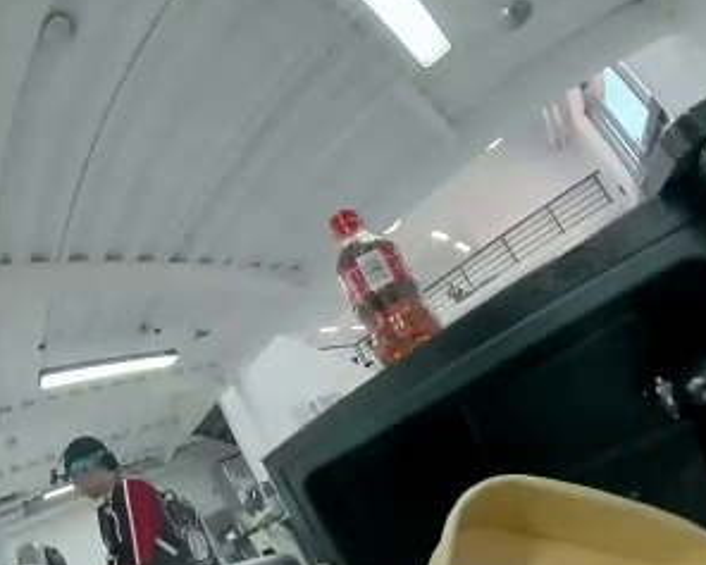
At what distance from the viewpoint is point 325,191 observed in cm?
299.9

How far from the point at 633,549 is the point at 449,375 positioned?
0.126m

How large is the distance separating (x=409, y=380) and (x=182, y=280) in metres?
2.950

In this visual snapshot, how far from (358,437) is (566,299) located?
149 mm

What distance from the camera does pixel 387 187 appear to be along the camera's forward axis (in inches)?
126.79

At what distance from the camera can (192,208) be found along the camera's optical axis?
8.108ft

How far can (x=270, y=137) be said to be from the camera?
233.0 cm

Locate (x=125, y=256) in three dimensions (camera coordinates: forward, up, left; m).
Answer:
(2.461, 0.248, 1.546)

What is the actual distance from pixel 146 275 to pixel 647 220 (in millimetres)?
2954

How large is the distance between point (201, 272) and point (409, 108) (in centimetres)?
192.1

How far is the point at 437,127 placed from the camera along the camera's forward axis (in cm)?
263.5

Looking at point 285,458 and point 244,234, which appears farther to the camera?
point 244,234

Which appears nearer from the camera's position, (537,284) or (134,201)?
(537,284)

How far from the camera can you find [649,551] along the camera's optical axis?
0.092 meters

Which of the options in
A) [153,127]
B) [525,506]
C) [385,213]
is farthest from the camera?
[385,213]

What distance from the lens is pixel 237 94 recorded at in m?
1.981

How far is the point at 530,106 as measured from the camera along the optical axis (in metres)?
2.569

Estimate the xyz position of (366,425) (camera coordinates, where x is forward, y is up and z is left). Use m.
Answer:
(0.212, -0.087, -0.006)

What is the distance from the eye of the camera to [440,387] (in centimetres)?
18.4

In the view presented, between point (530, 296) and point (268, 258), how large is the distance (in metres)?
3.316

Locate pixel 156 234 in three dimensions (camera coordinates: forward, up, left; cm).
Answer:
(247.9, 36.7, 131.4)

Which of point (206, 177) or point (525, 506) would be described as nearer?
point (525, 506)

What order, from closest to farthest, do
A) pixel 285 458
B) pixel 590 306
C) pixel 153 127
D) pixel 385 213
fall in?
pixel 590 306 < pixel 285 458 < pixel 153 127 < pixel 385 213
